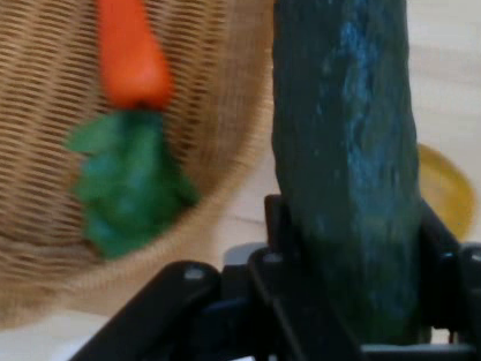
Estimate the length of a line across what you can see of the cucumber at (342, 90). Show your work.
True span ≈ 3.0 cm
Edges: (275, 95), (408, 86)
Apparent span = √((408 - 275)² + (95 - 86)²) = 133 px
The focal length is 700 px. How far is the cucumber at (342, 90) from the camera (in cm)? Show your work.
Distance from the camera = focal length · true span / apparent span = 700 · 3.0 / 133 = 15.8 cm
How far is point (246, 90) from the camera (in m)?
0.429
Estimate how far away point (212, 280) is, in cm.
13.3
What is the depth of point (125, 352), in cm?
10.8
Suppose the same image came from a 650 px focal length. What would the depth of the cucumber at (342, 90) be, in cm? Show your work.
Distance from the camera = focal length · true span / apparent span = 650 · 3.0 / 133 = 14.7 cm
